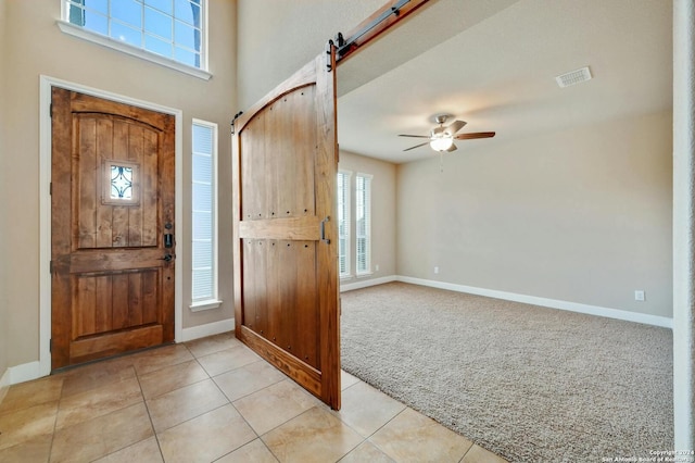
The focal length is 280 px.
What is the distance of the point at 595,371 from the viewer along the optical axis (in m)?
2.43

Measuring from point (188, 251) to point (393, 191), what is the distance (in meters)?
4.61

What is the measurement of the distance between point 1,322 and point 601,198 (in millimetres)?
6576

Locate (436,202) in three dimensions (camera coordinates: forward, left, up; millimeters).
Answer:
(5855, -1852, 602)

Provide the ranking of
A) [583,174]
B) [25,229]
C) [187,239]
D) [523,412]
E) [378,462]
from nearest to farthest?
1. [378,462]
2. [523,412]
3. [25,229]
4. [187,239]
5. [583,174]

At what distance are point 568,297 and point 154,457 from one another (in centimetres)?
518

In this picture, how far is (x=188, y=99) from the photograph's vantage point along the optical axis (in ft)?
9.79

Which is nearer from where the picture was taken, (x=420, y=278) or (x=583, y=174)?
(x=583, y=174)

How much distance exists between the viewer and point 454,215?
18.3ft

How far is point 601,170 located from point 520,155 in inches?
42.4

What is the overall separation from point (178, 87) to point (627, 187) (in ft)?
18.8

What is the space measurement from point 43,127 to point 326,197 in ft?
8.01

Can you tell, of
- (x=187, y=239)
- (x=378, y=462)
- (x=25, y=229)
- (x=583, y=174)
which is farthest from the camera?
(x=583, y=174)

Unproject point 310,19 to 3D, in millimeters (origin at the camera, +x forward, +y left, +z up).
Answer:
(2150, 288, 1632)

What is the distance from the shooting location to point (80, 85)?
244cm

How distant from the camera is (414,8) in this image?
4.83 ft

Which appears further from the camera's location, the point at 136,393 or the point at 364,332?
the point at 364,332

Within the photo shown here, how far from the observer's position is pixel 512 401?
6.55 feet

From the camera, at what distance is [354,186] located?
564cm

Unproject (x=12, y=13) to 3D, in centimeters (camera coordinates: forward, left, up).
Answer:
(219, 262, 171)

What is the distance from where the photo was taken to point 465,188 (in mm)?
5395

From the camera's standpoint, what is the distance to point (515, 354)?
2.73 metres

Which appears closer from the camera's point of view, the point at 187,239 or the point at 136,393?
the point at 136,393
